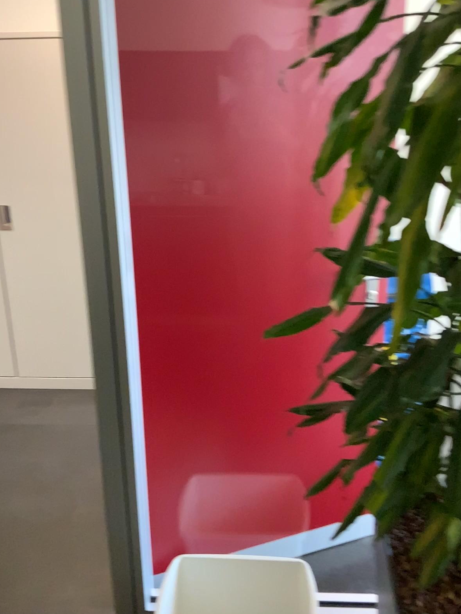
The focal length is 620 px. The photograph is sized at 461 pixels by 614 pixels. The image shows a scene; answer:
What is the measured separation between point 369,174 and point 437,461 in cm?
48

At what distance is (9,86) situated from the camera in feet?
10.1

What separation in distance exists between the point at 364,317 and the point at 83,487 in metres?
2.02

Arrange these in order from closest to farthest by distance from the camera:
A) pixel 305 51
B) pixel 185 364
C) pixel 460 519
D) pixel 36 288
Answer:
pixel 460 519 → pixel 305 51 → pixel 185 364 → pixel 36 288

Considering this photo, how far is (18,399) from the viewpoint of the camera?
11.4ft

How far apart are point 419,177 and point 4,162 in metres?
2.92

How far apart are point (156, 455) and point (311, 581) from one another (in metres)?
0.63

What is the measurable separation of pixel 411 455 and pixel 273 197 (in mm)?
1024

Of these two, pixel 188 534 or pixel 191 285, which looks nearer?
pixel 191 285

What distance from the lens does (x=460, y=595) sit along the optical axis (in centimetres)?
111

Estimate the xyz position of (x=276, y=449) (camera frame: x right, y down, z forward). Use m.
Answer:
(0.16, 0.48, 2.12)

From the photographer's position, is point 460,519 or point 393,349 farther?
point 393,349

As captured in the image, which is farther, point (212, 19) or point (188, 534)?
point (188, 534)

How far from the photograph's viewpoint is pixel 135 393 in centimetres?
186

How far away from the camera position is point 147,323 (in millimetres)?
1826

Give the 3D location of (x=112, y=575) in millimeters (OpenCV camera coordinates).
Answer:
(-355, 808, 1909)

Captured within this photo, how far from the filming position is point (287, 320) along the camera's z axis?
1102mm

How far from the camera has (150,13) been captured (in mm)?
1557

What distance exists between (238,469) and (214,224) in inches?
33.2

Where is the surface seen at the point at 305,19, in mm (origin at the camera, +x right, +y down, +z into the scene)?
(209, -803, 1703)

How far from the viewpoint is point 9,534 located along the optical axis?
241 cm

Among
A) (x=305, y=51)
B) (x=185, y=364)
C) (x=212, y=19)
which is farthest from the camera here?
(x=185, y=364)

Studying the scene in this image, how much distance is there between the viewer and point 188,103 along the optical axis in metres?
1.67
